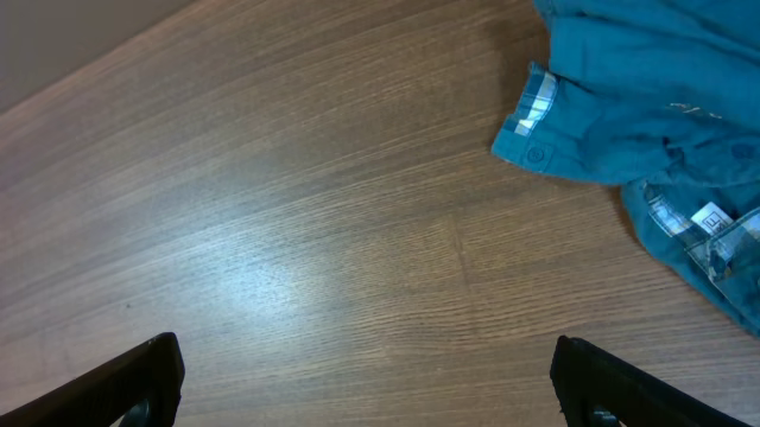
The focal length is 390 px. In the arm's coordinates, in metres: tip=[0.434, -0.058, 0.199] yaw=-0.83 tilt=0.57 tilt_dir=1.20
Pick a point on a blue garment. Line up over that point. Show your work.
Blue garment: pixel (637, 119)
Spot straight below the gripper: (452, 279)
Error right in the picture ≈ 0.119 m
Error up in the picture ≈ 0.107 m
Picture right, in the arm's axes = (cos(yaw), sin(yaw)) = (cos(-0.83), sin(-0.83)) = (0.675, -0.738)
Picture up, in the arm's axes = (-sin(yaw), cos(yaw)) = (0.738, 0.675)
Move = error right * picture right + error up * picture up = 0.119 * (0.675, -0.738) + 0.107 * (0.738, 0.675) = (0.159, -0.016) m
Goal = tip + move = (0.434, -0.058) + (0.159, -0.016) = (0.593, -0.074) m
Distance to move = sqrt(0.159^2 + (-0.016)^2) = 0.160 m
Lined up before the move (within 0.02 m)? 0.160 >= 0.02, so no
